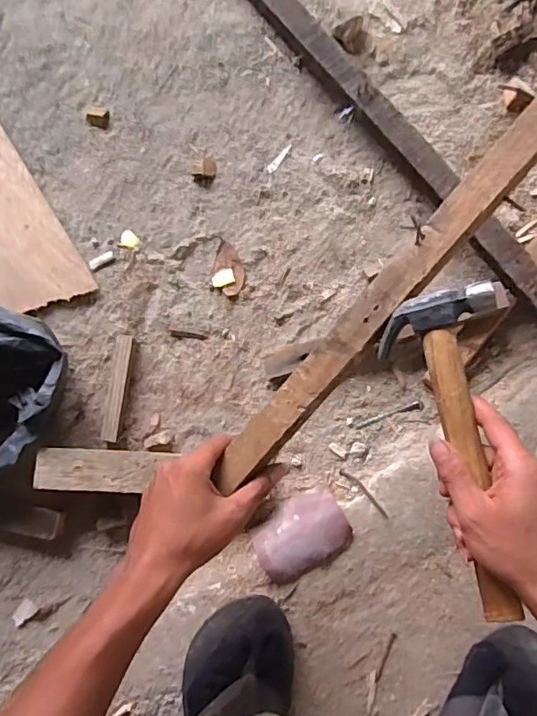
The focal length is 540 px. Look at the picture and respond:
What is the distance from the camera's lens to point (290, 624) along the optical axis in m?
0.540

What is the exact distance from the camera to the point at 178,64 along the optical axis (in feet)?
2.288

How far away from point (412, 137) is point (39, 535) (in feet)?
1.901

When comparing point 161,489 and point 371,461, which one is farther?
point 371,461

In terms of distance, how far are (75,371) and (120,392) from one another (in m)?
0.062

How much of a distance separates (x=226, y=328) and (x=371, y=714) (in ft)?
1.448

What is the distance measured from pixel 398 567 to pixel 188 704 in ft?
0.822

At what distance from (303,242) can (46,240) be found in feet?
0.960

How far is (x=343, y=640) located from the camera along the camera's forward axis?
0.532 m

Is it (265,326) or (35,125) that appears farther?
(35,125)

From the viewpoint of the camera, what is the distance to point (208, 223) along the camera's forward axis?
0.659 metres

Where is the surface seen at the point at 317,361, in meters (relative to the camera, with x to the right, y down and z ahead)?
(0.041, 0.006, 0.439)

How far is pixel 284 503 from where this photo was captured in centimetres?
58.4

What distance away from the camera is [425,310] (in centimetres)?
41.6

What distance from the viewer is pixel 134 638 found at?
37.5 cm

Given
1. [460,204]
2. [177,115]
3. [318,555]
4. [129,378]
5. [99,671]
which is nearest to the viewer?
[99,671]

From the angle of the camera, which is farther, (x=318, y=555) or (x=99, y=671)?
(x=318, y=555)

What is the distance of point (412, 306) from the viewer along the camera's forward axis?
1.387 feet

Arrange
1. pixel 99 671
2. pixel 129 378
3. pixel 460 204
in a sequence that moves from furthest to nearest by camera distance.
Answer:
pixel 129 378
pixel 460 204
pixel 99 671

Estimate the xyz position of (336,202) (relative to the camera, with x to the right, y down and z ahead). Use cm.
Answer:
(8.1, -17.2, 64.2)

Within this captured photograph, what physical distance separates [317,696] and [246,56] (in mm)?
720

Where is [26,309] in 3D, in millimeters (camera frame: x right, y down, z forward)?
(-267, -48, 636)

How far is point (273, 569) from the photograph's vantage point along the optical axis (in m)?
0.541
